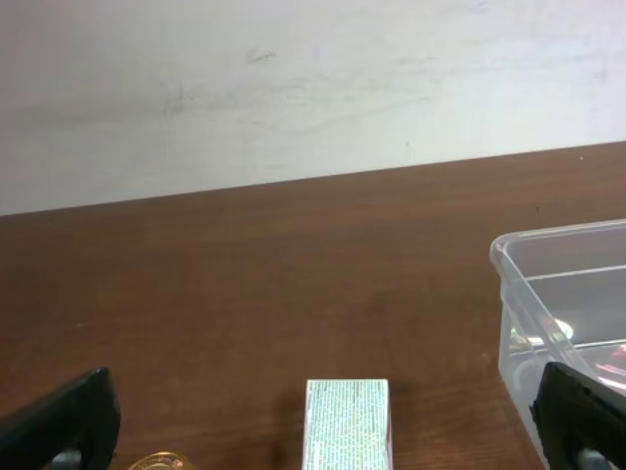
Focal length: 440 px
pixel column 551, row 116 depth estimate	59.2 cm
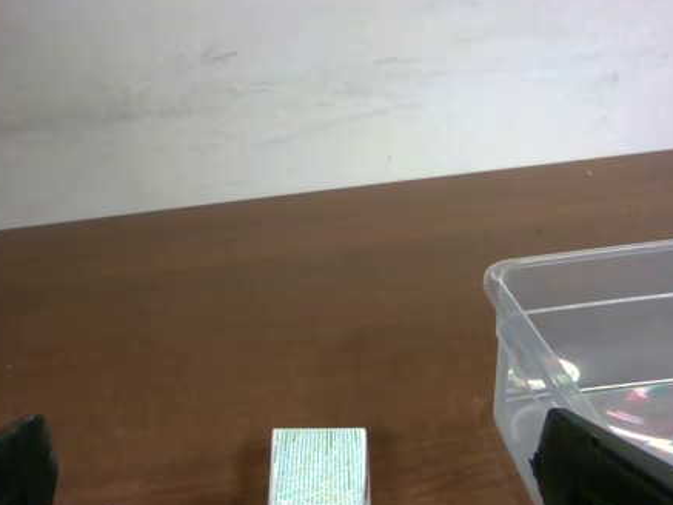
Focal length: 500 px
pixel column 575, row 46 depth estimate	59.0 cm
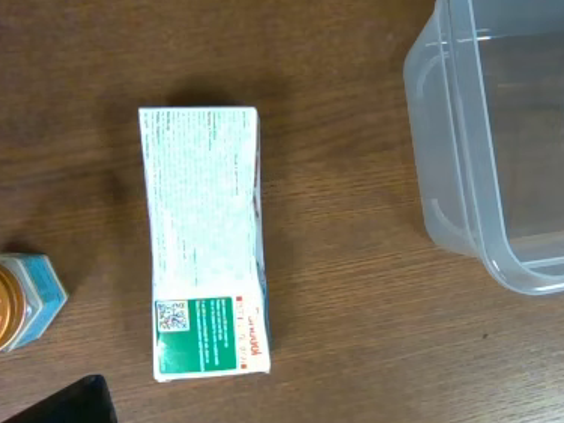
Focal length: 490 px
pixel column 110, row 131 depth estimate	25.3 cm
